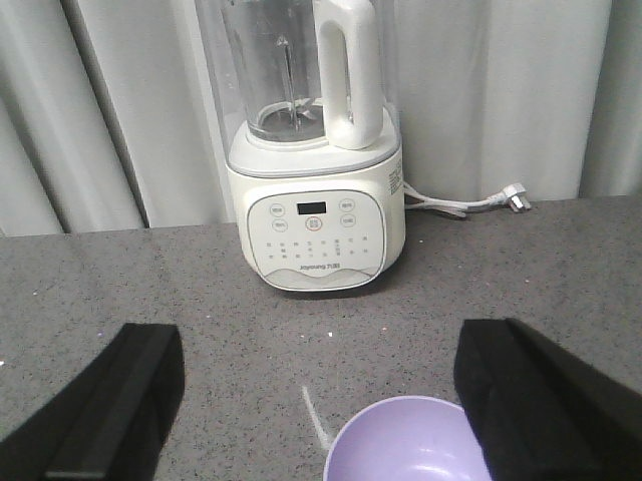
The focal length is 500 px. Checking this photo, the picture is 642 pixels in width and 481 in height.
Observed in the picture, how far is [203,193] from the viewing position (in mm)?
738

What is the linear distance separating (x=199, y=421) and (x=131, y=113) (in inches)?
16.06

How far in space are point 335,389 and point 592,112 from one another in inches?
19.43

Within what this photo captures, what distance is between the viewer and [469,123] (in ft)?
2.17

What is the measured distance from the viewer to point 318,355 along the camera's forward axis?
0.52 m

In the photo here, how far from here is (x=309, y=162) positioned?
1.666ft

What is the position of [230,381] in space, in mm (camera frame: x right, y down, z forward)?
(-91, 158, 503)

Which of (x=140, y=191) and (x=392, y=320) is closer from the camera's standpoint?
(x=392, y=320)

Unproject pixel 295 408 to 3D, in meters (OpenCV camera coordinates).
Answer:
(-0.023, 0.172, 0.467)

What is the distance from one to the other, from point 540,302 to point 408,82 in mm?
308

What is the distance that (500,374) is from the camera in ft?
0.30

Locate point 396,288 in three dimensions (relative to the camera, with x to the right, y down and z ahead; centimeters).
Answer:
(9.1, 7.4, 58.6)

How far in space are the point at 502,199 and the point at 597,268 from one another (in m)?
0.15

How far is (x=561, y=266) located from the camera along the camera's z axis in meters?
0.59

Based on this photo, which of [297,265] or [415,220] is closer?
[297,265]

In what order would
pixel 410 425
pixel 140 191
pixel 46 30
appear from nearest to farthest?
pixel 410 425 < pixel 46 30 < pixel 140 191

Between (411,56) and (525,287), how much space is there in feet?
1.01

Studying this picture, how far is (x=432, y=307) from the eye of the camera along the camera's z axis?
21.82 inches

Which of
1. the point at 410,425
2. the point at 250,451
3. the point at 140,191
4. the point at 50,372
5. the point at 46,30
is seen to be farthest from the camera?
the point at 140,191

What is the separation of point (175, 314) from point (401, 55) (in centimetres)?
42.0

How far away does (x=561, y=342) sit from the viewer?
494 millimetres

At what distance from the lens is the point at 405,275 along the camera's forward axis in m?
0.60

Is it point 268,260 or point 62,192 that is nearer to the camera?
point 268,260
